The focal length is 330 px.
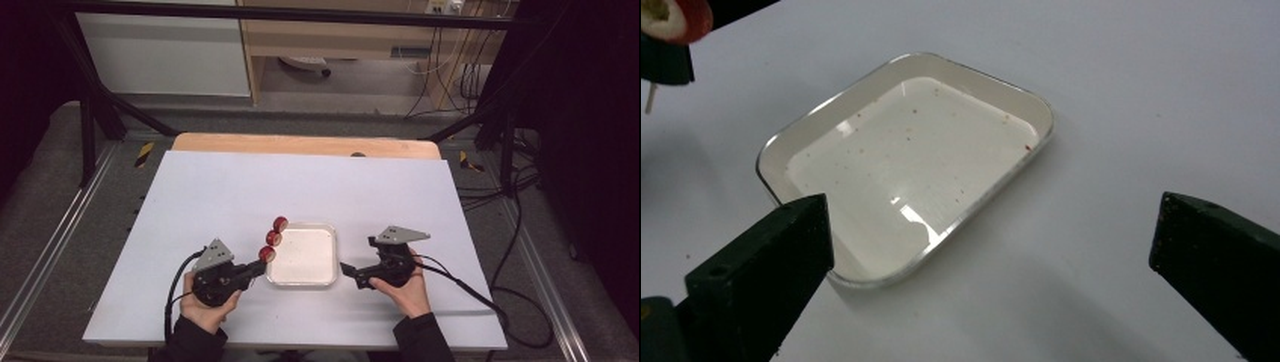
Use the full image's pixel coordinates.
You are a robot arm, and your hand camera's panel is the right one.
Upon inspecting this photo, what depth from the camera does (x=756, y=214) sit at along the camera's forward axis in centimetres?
20.5

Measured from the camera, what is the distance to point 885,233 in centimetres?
17.5

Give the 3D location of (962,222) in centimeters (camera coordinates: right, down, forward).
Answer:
(0.1, 2.0, 15.4)

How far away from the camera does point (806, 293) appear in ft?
0.24

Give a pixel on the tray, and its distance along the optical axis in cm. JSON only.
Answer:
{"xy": [920, 159], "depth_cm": 20.5}

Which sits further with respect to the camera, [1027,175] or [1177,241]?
[1027,175]

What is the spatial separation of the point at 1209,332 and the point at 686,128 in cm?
38.9

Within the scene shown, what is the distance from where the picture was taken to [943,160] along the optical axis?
0.20 m

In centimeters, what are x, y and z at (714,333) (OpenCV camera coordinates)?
(-4.2, 2.6, 5.6)

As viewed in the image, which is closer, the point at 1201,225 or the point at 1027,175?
the point at 1201,225

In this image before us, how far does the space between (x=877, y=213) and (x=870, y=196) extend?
0.53 inches

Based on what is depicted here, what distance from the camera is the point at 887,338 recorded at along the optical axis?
143mm

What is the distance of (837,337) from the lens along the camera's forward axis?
0.15m

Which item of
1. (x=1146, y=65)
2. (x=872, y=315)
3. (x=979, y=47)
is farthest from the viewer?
(x=979, y=47)

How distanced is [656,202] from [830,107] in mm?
139

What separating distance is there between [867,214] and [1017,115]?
111mm

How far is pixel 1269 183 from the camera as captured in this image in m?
0.15

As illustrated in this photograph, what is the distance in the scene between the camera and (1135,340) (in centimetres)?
12.5
